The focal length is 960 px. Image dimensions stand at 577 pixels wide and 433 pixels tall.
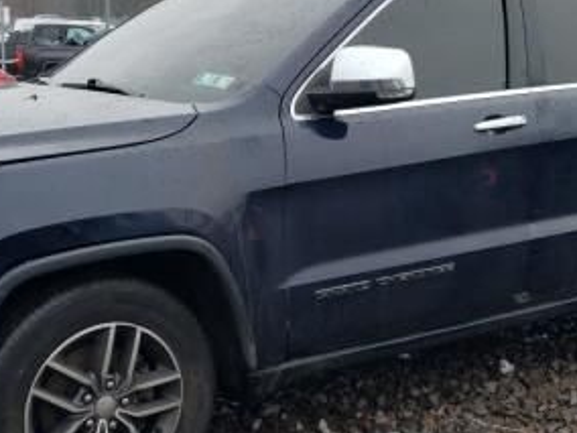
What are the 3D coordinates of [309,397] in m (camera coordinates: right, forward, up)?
(0.09, 4.03, -0.77)

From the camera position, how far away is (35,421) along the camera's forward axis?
2867 mm

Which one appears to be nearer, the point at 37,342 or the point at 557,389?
the point at 37,342

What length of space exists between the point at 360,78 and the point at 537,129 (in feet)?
3.27

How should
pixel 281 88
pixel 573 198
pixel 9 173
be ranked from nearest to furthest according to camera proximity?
pixel 9 173 < pixel 281 88 < pixel 573 198

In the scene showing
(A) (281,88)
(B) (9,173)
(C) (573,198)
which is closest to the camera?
(B) (9,173)

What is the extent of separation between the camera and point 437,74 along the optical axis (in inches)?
142

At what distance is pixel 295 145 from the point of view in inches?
125

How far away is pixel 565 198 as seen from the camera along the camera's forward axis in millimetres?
3915

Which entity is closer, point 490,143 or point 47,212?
point 47,212

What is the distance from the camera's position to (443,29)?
3678mm

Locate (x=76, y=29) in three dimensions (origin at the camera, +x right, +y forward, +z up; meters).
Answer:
(-5.57, 25.11, 4.89)

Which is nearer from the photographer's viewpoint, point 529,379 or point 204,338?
point 204,338

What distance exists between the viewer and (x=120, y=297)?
288 cm

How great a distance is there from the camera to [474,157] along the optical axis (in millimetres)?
3589

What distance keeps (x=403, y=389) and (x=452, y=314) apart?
0.62 meters

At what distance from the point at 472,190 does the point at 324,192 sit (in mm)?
676

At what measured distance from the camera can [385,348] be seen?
3506 mm

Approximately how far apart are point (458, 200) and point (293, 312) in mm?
801

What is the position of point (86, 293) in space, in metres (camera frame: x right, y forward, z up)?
(-0.60, 2.82, -0.23)

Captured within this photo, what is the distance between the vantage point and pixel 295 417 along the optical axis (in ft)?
12.6

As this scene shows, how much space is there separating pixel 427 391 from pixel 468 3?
1.61 m

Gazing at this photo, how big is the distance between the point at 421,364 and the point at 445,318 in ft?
2.65
